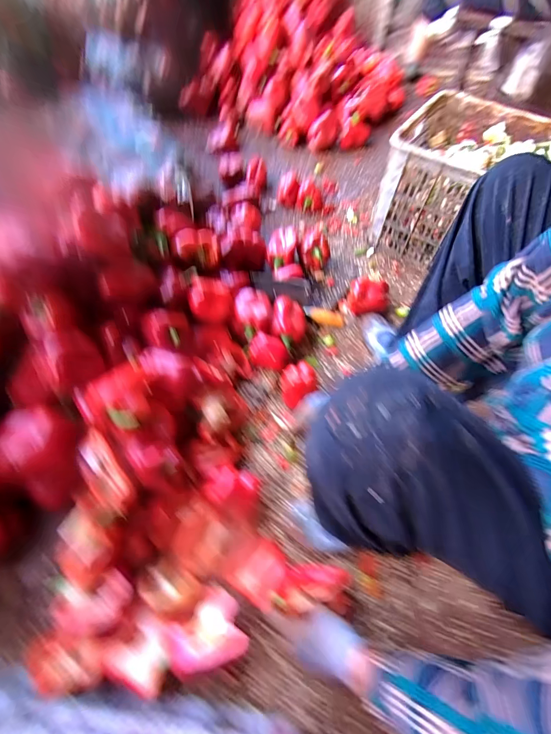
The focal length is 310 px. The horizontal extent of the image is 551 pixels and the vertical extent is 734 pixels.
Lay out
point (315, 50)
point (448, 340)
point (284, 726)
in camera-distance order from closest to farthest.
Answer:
point (448, 340) → point (284, 726) → point (315, 50)

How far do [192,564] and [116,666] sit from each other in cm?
15.3

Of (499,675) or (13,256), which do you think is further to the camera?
(13,256)

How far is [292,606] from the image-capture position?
0.50 m

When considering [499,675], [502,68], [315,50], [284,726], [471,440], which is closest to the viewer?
[471,440]

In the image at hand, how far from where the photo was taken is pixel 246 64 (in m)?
1.34

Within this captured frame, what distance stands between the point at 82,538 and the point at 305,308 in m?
0.65

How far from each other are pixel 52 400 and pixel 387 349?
70.0cm

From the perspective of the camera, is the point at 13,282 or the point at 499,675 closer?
the point at 499,675

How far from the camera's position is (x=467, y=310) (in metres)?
0.37

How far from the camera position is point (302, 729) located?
466mm

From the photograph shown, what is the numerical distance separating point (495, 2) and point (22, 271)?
1.70 metres

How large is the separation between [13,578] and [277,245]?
0.91 metres

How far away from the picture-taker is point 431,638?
0.52 metres

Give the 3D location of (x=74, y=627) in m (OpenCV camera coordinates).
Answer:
(-0.295, 0.384, 0.462)

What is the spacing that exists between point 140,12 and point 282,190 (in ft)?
2.91

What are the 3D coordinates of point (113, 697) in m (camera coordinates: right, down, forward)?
(-0.231, 0.471, 0.447)

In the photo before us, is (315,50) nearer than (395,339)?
No

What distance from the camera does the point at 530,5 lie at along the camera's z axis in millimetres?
1036

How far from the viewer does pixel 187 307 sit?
0.69 metres

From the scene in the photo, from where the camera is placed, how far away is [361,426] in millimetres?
206

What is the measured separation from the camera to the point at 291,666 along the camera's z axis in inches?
20.02

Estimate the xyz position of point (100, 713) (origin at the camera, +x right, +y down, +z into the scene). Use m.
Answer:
(-0.227, 0.451, 0.408)
